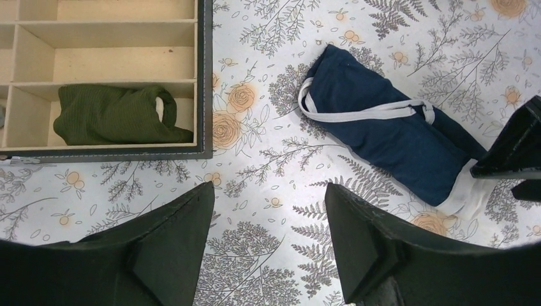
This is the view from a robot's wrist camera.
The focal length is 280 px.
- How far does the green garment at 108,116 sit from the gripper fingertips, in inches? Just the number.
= 6.5
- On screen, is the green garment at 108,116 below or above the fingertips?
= above
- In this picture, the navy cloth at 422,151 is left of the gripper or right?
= right
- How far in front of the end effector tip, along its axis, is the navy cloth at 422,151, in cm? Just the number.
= 9.4
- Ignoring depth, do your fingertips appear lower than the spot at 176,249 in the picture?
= no
